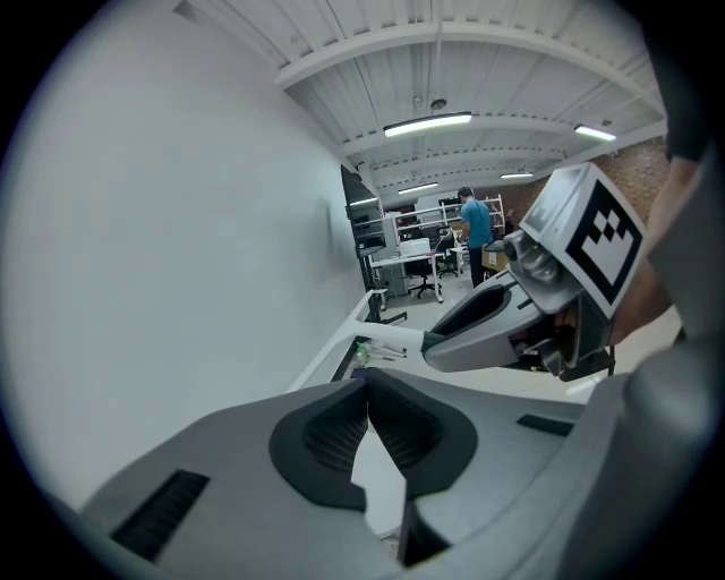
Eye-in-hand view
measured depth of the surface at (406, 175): 3862 mm
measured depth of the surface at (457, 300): 2273 mm
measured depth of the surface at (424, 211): 4097 mm
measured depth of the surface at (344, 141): 2320 mm
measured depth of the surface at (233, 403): 535 mm
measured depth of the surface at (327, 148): 1756 mm
